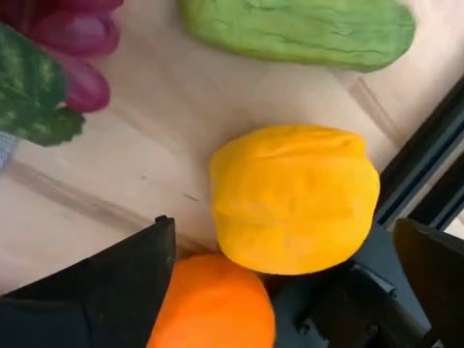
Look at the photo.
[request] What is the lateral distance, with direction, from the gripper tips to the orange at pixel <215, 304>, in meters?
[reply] It's 0.034 meters left.
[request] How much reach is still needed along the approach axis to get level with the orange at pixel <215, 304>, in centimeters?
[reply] That'd be 3.1 centimeters.
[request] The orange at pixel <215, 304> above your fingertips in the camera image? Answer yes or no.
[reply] No.
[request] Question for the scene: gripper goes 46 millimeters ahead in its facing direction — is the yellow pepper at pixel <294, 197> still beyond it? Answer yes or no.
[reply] no
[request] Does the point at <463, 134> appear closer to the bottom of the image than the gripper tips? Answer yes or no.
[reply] No.
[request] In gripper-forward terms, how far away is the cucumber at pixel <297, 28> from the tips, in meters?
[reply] About 0.052 meters, forward only.
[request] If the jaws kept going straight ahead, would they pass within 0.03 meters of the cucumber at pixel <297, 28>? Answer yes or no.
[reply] no
